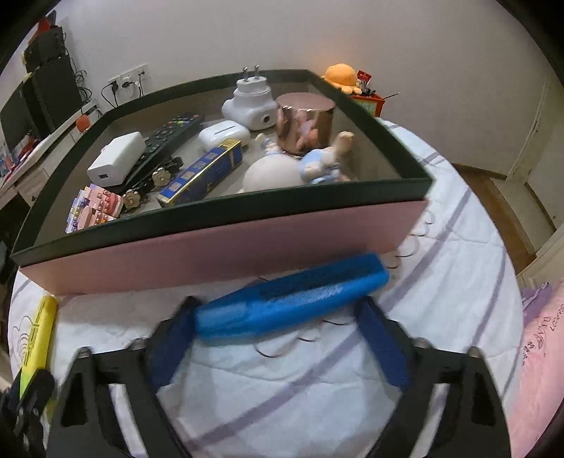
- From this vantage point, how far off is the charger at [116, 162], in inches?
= 5.2
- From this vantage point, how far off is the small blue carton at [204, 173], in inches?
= 5.6
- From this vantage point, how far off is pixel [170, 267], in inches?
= 3.9
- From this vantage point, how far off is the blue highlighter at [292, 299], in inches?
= 4.0
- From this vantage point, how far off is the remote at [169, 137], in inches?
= 7.4
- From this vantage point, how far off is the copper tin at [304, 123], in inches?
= 5.6
